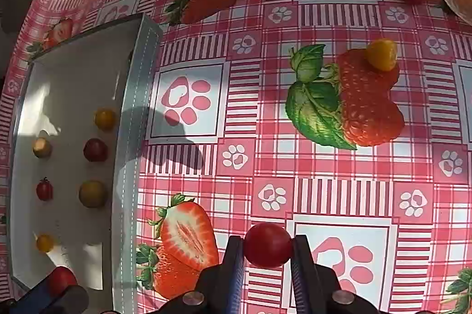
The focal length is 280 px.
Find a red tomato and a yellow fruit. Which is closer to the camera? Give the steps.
Red tomato: at (268, 244), depth ≈ 11.2 cm
Yellow fruit: at (383, 51), depth ≈ 17.1 cm
Depths: 11.2 < 17.1
Closer: red tomato
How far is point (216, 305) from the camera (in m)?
0.07
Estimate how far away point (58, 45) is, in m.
0.24
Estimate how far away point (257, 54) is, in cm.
21.5
